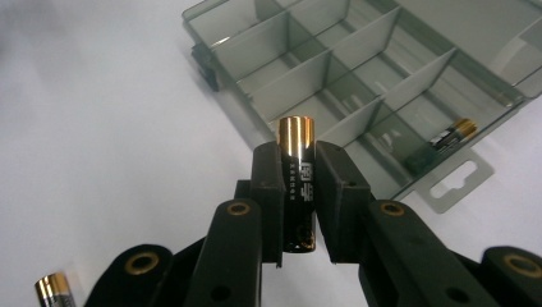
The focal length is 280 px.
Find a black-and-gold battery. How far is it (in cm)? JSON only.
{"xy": [297, 186], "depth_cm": 9.7}
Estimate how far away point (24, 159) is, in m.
0.217
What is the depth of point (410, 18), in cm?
19.4
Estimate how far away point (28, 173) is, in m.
0.212
